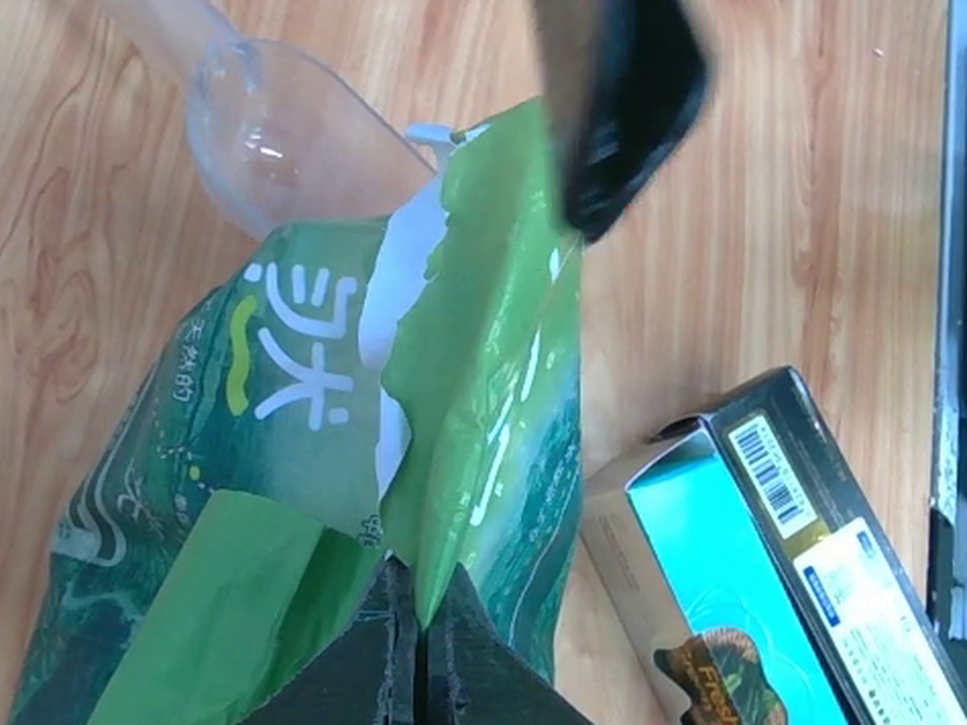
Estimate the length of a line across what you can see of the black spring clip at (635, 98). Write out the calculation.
True span ~ 1.6 cm
Edges: (546, 111), (707, 89)
Apparent span = sqrt((707 - 546)**2 + (111 - 89)**2) = 162 px
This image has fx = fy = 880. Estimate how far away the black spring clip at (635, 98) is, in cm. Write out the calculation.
Distance from the camera = focal length * true span / apparent span = 880 * 1.6 / 162 = 8.7 cm
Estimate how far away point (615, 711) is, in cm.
33.3
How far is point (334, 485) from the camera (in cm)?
16.0
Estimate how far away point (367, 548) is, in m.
0.151
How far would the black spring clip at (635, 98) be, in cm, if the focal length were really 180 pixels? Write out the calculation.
Distance from the camera = focal length * true span / apparent span = 180 * 1.6 / 162 = 1.8 cm
